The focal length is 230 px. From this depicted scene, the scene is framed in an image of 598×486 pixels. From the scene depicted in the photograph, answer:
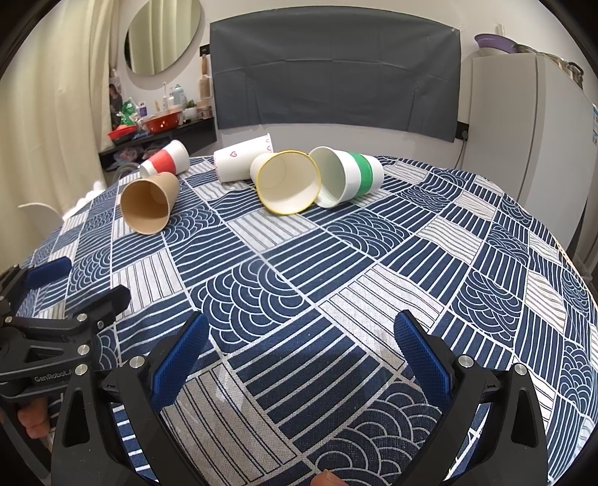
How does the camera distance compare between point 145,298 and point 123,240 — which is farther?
point 123,240

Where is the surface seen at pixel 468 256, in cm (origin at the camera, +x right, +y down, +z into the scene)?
(18.4, 0.8, 19.6)

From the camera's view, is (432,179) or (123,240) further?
(432,179)

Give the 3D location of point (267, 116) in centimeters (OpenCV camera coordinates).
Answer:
(-13.9, -61.3, 93.2)

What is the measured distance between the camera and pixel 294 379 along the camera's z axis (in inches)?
4.64

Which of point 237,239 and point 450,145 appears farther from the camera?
point 450,145

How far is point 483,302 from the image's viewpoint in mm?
148

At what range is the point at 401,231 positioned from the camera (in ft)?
0.773

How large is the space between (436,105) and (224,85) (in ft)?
3.228

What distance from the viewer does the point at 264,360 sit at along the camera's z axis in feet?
0.419

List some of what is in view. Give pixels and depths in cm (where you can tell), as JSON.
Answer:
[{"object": "green-banded cup", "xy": [348, 176], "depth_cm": 23.2}, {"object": "red-banded cup", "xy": [166, 161], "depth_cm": 36.7}, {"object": "yellow-rimmed white cup", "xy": [288, 181], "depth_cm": 26.4}, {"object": "round table", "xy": [336, 280], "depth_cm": 18.0}, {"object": "white fridge", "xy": [531, 131]}, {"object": "brown cup", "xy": [150, 204], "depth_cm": 27.3}]

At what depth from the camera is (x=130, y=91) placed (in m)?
0.865

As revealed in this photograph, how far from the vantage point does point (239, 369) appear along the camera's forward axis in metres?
0.122

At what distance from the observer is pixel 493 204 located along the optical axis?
29.2 centimetres

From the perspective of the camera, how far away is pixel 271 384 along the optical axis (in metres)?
0.115

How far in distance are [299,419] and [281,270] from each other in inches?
4.73

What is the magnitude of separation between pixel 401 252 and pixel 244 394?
18.0cm

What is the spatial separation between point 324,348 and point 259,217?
0.172 meters
